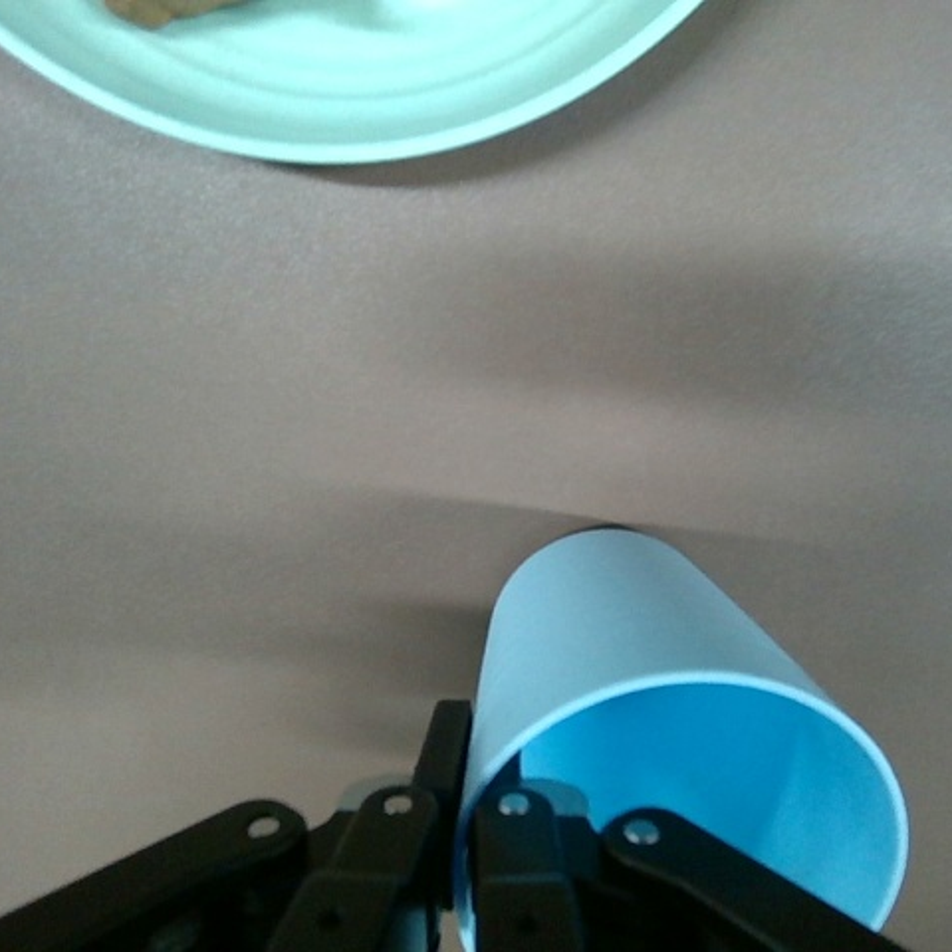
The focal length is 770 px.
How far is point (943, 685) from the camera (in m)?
0.21
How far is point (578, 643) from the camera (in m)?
0.14
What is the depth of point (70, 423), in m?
0.19
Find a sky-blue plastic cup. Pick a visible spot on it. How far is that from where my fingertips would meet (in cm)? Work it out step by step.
Where the fingertips would meet: at (475, 775), depth ≈ 16.4 cm
Sky-blue plastic cup: at (661, 718), depth ≈ 20.6 cm
Ahead = object depth − fingertip depth = 20.6 − 16.4 = 4.2 cm
Right of the fingertips ≈ 4.7 cm
Down from the fingertips ≈ 0.1 cm
Distance = √(ahead² + right² + down²) = √(4.2² + 4.7² + 0.1²) = 6.3 cm
